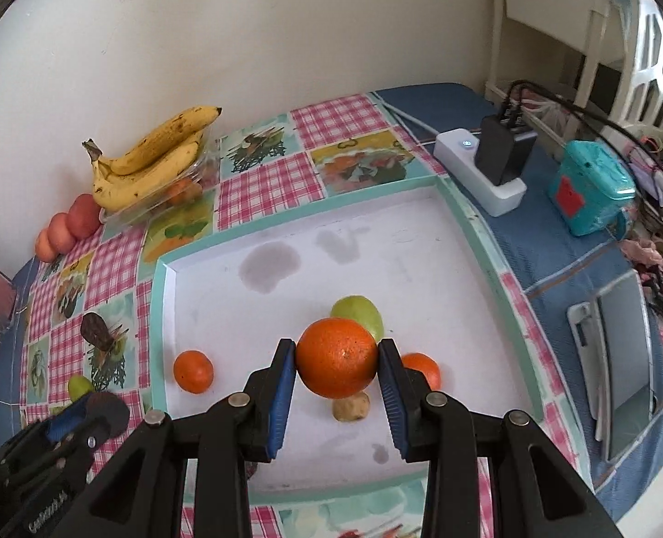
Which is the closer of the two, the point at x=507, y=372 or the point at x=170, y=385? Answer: The point at x=507, y=372 is closest.
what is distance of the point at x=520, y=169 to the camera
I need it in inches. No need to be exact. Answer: Its depth is about 9 in.
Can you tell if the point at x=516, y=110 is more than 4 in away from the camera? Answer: Yes.
